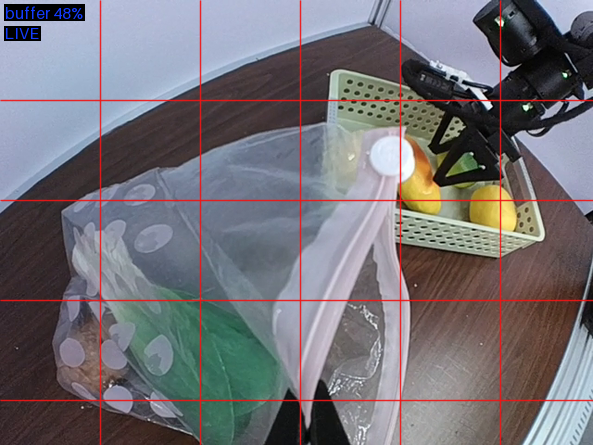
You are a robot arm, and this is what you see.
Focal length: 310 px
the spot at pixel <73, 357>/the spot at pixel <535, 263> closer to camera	the spot at pixel <73, 357>
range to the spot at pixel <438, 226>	32 centimetres
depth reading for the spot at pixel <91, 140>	36 centimetres
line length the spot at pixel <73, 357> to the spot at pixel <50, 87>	32 centimetres
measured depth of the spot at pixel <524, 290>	37 centimetres
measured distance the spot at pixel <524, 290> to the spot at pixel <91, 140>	66 centimetres
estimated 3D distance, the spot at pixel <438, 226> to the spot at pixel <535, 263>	24 centimetres
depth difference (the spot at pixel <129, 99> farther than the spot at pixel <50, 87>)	11 centimetres
